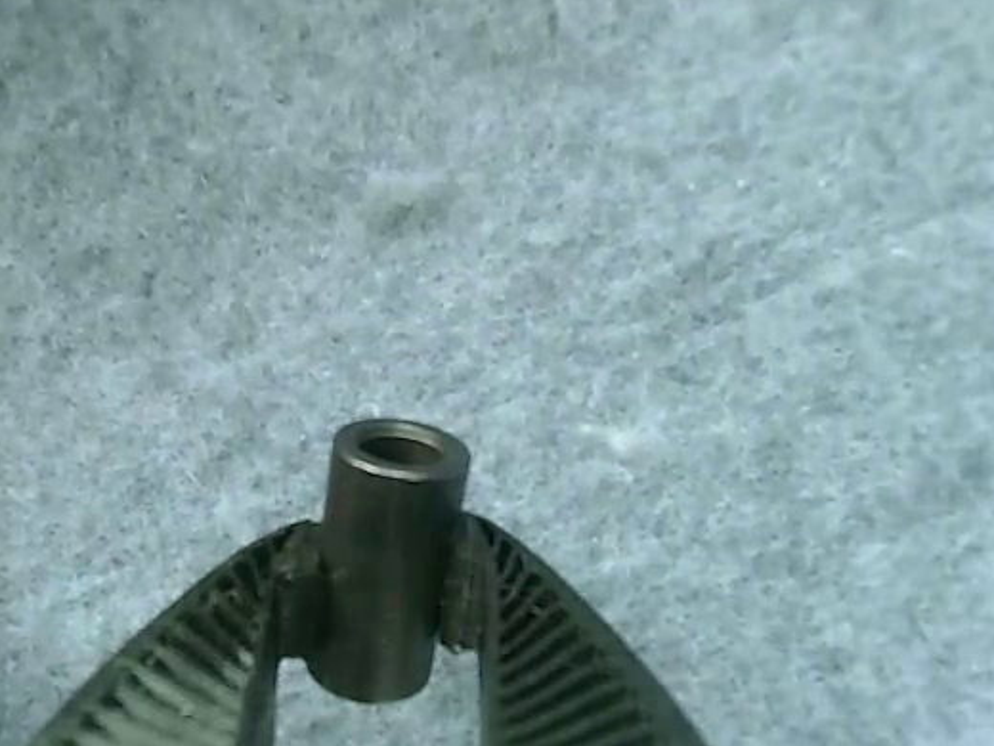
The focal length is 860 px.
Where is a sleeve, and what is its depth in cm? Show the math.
Position in the image: (396, 492)
Endpoints: (359, 701), (407, 420)
Size in the image = sqrt((407 - 359)^2 + (701 - 420)^2) = 285 px
Real size: about 3.7 cm
Distance = focal length * real size / size in the image = 860 * 3.7 / 285 = 11.2 cm
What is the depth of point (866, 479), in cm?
13.9
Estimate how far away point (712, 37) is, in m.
0.15
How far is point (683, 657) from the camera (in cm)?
14.3
